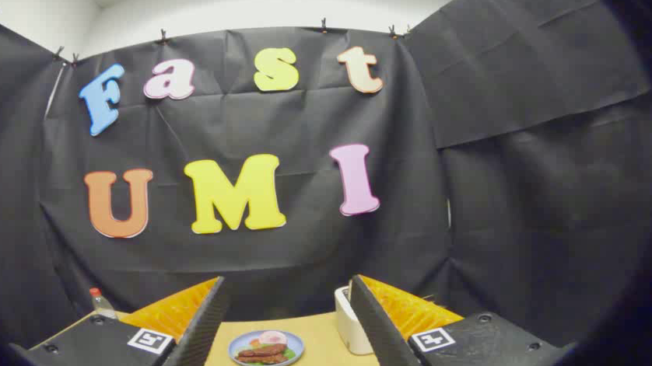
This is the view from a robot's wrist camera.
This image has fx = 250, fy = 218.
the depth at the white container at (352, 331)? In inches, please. Depth: 19.0 in.
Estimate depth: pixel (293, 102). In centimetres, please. About 95.4 cm from the camera.
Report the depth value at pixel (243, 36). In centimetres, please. 93.2 cm from the camera.
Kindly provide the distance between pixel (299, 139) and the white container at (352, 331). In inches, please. Around 30.0 in, point to point.
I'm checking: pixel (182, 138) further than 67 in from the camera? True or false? False
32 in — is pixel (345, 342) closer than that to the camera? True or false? True
